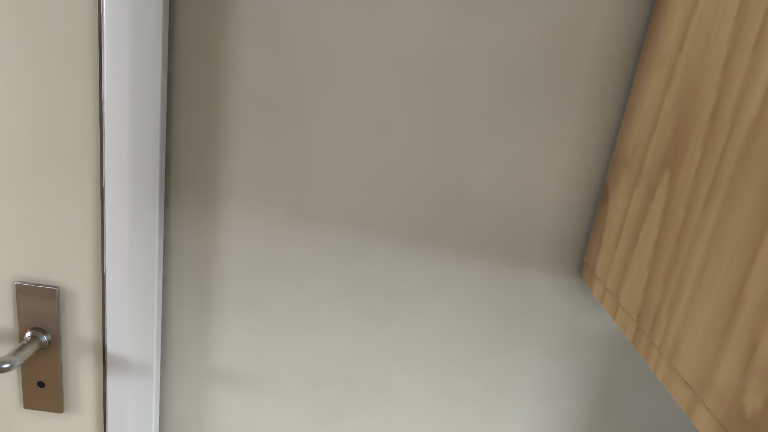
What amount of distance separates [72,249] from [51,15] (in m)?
0.21

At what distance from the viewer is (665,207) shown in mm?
395

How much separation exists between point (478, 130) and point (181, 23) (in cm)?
27.1

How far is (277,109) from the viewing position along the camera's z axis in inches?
19.26

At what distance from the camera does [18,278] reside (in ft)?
1.79

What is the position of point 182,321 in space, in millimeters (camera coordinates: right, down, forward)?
(-202, 106, 556)

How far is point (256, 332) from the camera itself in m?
0.56

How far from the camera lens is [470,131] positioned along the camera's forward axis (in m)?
0.49

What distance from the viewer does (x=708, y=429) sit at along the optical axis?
0.32m

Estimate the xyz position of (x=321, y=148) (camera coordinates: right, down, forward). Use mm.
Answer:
(-56, -61, 500)

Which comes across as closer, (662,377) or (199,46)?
(662,377)

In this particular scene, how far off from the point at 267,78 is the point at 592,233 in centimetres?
32.6

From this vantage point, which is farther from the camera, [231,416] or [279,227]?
[231,416]

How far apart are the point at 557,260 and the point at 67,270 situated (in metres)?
0.48

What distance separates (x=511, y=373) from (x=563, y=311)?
3.35 inches

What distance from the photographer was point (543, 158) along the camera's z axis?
0.50m

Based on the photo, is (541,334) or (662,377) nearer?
(662,377)

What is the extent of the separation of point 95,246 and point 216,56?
221 millimetres

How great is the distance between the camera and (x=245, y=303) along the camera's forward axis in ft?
1.80

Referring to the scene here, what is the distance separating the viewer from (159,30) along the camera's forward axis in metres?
0.46

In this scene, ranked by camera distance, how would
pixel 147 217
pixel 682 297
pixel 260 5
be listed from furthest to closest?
pixel 147 217, pixel 260 5, pixel 682 297

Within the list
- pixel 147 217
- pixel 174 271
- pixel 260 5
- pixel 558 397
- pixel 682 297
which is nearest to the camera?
pixel 682 297

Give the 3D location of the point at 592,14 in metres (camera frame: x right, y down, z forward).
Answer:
(0.174, -0.168, 0.461)
